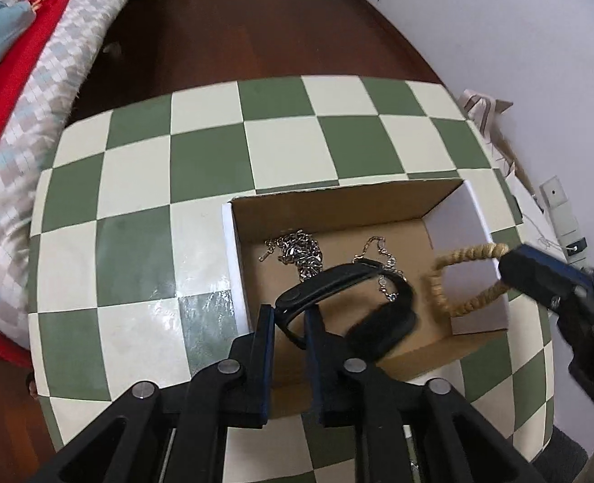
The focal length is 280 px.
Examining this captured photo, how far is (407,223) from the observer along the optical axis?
234mm

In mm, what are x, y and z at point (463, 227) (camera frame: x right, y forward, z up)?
(129, 187, 10)

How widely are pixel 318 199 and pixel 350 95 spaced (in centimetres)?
18.8

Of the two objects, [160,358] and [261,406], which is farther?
[160,358]

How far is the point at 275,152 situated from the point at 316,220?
0.086 meters

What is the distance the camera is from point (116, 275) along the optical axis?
188 millimetres

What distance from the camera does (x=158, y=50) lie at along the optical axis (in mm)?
863

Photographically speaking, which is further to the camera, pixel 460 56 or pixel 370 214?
pixel 460 56

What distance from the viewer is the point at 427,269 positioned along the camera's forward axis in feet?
0.732

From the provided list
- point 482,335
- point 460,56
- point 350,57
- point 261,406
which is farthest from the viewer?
point 350,57

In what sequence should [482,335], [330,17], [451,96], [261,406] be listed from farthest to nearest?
[330,17] → [451,96] → [482,335] → [261,406]

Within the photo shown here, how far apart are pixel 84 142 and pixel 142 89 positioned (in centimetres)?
78.4

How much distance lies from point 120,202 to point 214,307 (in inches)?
4.96

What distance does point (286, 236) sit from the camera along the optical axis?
8.20 inches

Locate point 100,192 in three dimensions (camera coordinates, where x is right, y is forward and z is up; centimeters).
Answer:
(-18.0, 20.7, 4.5)

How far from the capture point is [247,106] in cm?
25.6

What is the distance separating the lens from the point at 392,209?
0.205m

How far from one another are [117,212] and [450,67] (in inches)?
46.61

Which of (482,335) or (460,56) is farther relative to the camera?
(460,56)

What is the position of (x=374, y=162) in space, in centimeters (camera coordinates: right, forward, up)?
(7.5, 25.3, 7.5)

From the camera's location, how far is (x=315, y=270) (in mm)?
208

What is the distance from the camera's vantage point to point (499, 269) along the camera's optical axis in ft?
0.362

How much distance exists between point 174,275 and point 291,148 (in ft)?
0.491
